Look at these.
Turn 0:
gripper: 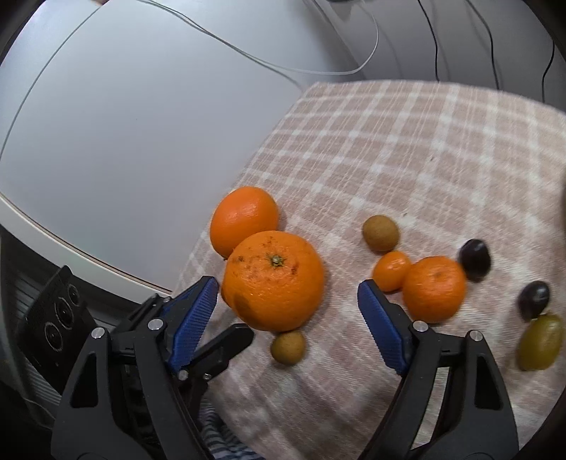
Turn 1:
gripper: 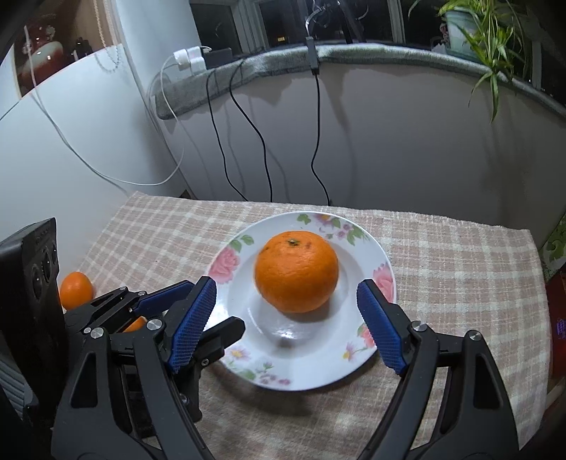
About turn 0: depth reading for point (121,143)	220 millimetres
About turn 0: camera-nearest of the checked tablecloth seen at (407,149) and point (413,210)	point (413,210)
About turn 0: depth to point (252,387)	150 millimetres
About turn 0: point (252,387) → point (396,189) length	209 millimetres
